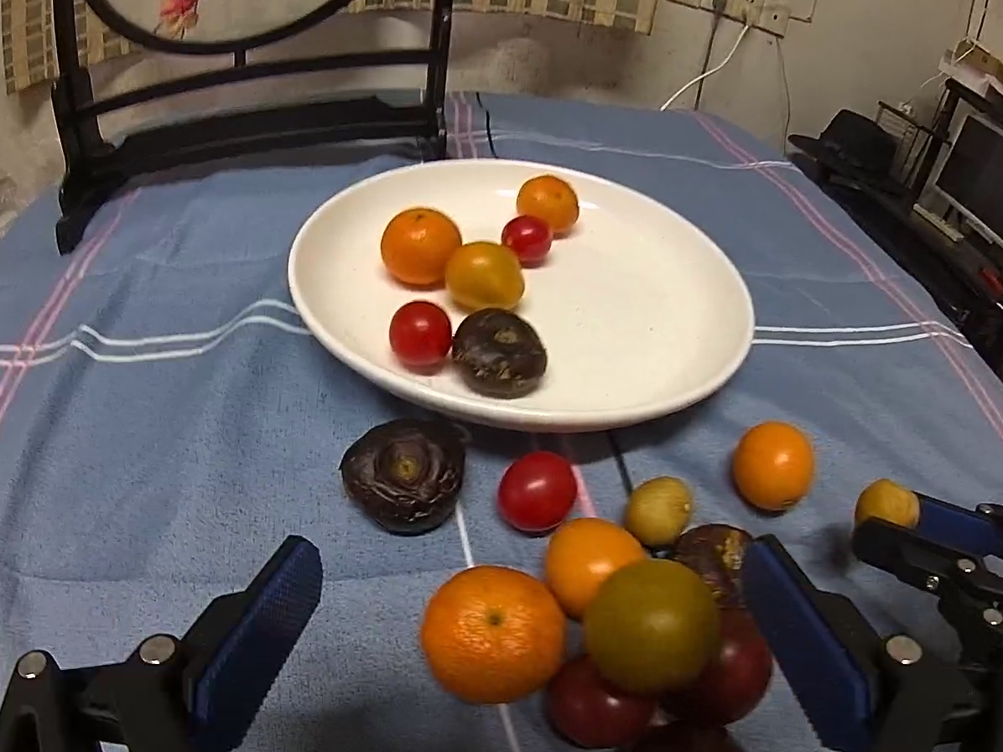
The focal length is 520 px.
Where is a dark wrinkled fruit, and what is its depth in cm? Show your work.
Pixel: (404, 469)
Opposite edges: (342, 477), (462, 477)
Size in the image = 462 - 342 = 120 px
Real size ≈ 4.4 cm
Distance from the camera = focal length × real size / size in the image = 520 × 4.4 / 120 = 19.1 cm
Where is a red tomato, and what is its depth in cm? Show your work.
Pixel: (539, 480)
Opposite edges: (537, 452), (537, 531)
Size in the image = 531 - 452 = 79 px
Real size ≈ 2.9 cm
Distance from the camera = focal length × real size / size in the image = 520 × 2.9 / 79 = 19.1 cm
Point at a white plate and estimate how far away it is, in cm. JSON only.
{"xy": [637, 309], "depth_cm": 29.7}
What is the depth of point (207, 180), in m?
0.362
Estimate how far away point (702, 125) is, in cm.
62.9
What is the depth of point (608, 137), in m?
0.532
